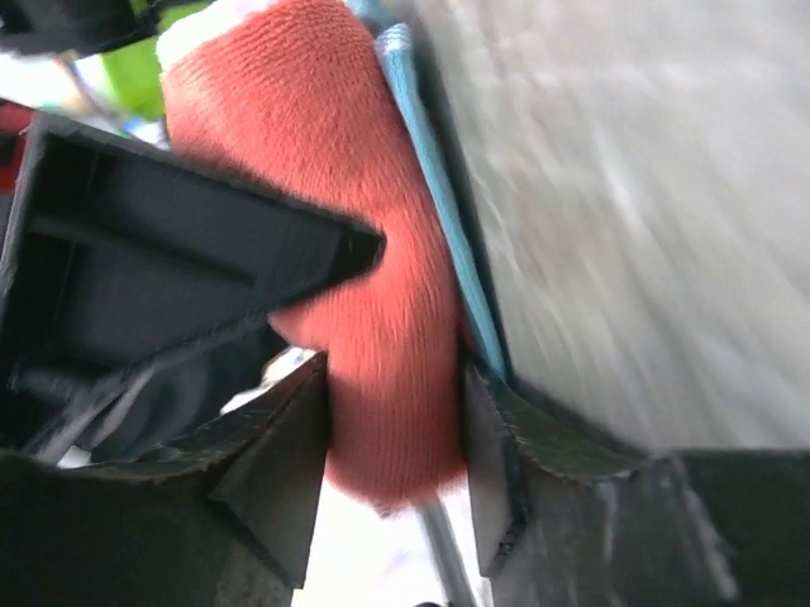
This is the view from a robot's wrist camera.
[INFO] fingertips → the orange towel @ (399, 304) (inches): 1.3
